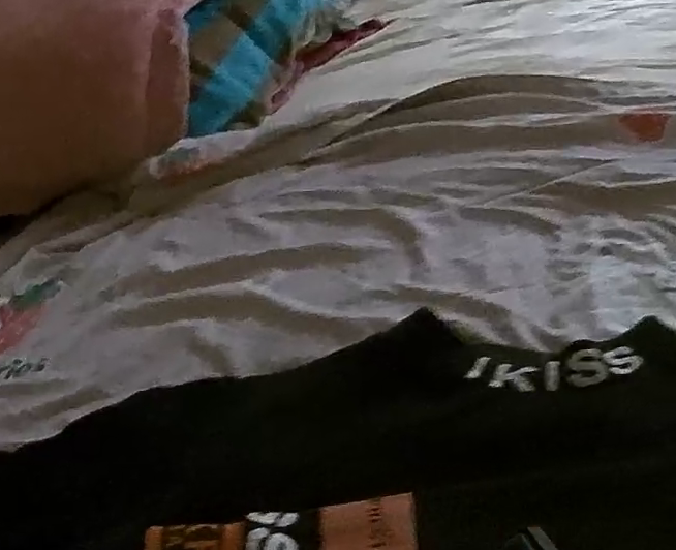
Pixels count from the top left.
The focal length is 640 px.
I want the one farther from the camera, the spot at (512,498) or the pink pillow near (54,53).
The pink pillow near (54,53).
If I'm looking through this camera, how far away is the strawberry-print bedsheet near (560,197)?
18.1 inches.
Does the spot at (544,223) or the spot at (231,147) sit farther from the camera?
The spot at (231,147).
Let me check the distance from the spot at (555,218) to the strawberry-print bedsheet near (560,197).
1.0 inches.
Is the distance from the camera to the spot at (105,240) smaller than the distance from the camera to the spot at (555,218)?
No.
